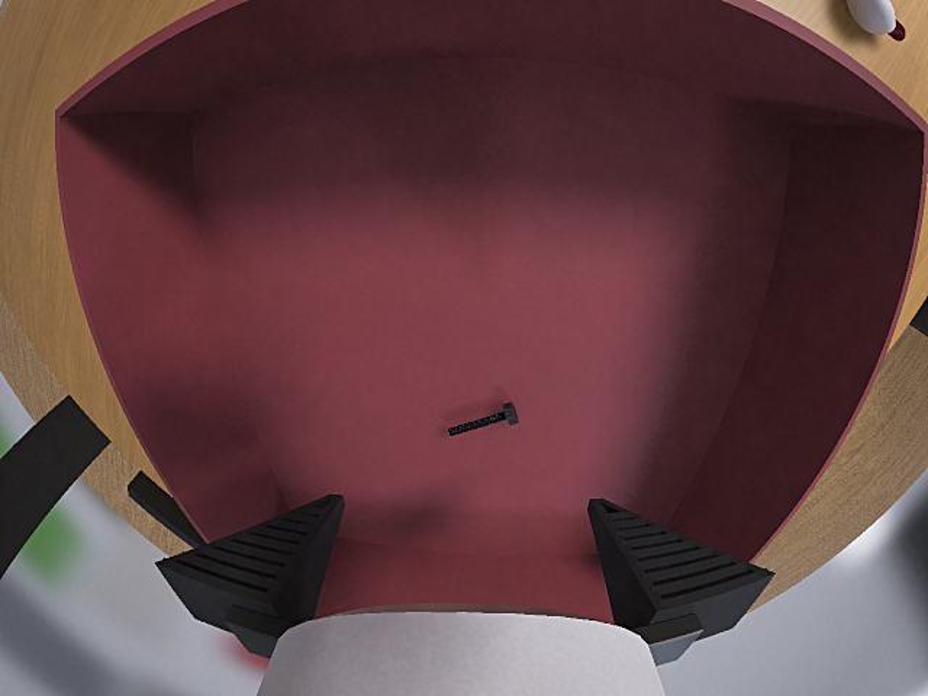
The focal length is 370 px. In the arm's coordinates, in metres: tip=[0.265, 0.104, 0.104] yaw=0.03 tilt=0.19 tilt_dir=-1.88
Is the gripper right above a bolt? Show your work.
Bolt: at (487, 419)
Going straight down, the gripper lands at: (476, 405)
Gap right in the image ≈ 0.005 m
Gap up in the image ≈ -0.003 m
Image right, in the arm's axes = (cos(yaw), sin(yaw)) = (cos(0.03), sin(0.03)) = (1.000, 0.030)
Image up, in the arm's axes = (-sin(yaw), cos(yaw)) = (-0.030, 1.000)
Move = gap right × image right + gap up × image up = 0.005 × (1.000, 0.030) + (-0.003) × (-0.030, 1.000) = (0.005, -0.003) m
Target = tip + move = (0.265, 0.104) + (0.005, -0.003) = (0.270, 0.101) m
Distance to move = √(0.005² + (-0.003)²) = 0.006 m
Lined up (within 0.02 m)? 0.006 < 0.02, so yes
